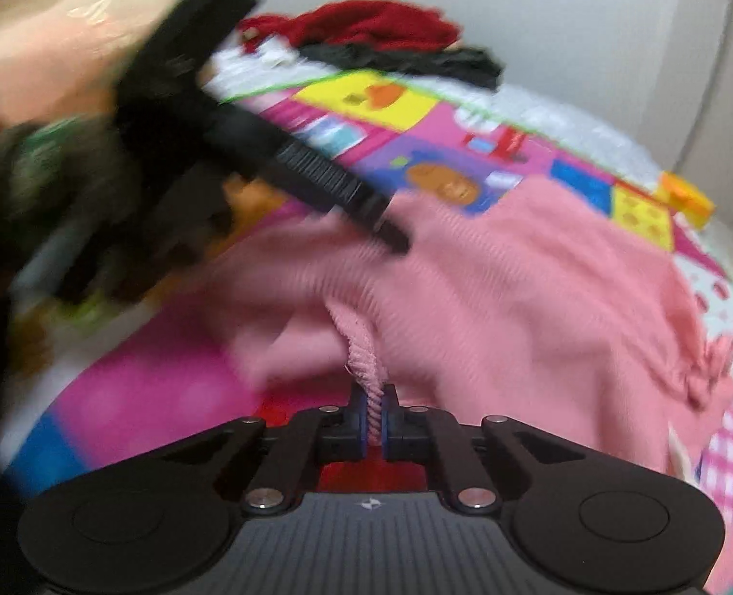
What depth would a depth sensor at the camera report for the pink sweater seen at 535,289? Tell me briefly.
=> I'd say 18.4 centimetres.
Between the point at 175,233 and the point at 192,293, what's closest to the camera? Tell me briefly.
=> The point at 175,233, I think.
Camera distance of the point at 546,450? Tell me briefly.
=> Its depth is about 7.0 centimetres.
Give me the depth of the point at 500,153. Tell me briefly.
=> Roughly 44.4 centimetres from the viewpoint.
